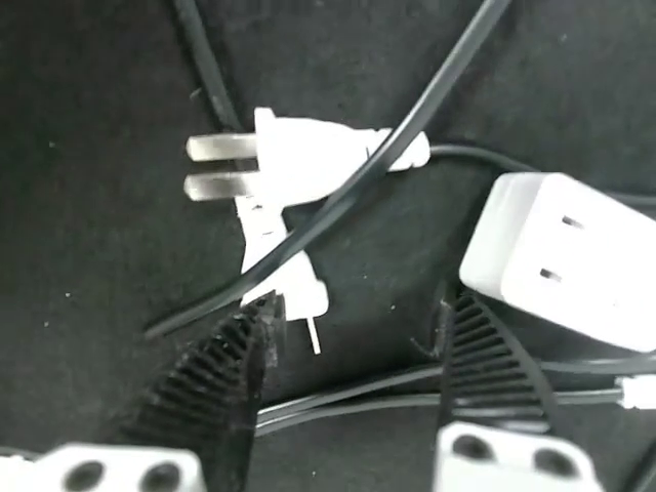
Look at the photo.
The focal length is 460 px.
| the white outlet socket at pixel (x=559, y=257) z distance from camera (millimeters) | 98 |
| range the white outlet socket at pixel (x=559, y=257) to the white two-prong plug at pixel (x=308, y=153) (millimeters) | 58 |
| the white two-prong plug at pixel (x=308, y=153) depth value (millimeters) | 102 |
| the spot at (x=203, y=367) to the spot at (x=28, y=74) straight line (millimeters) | 73 |
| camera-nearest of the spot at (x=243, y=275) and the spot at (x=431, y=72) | spot at (x=431, y=72) |
